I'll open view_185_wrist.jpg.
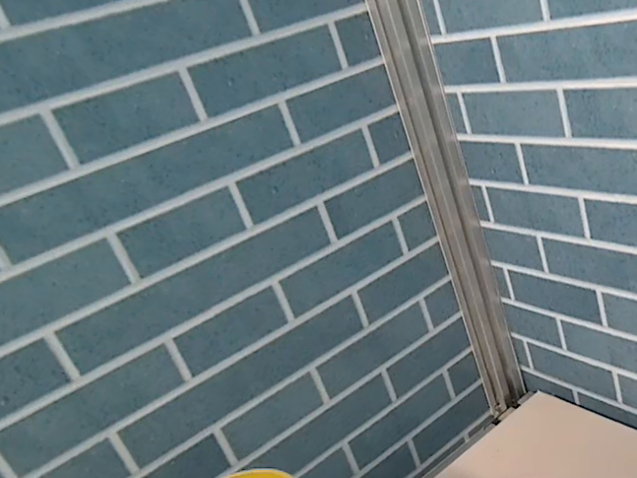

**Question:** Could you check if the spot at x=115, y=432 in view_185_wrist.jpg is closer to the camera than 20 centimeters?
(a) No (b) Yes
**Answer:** a

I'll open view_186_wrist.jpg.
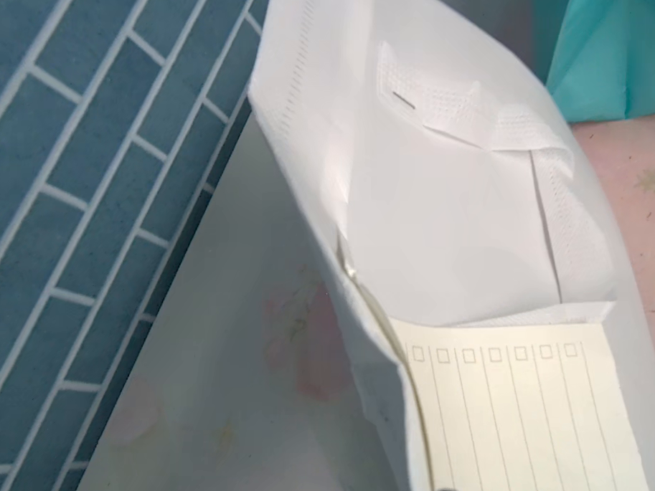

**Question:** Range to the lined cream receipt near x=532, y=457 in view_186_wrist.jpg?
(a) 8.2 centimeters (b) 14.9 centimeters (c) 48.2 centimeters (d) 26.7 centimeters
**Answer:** b

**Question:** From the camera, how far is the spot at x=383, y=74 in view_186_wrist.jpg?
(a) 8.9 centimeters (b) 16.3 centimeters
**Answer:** b

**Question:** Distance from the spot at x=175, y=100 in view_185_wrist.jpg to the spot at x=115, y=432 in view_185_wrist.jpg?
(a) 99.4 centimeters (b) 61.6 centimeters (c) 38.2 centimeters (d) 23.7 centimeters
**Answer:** d

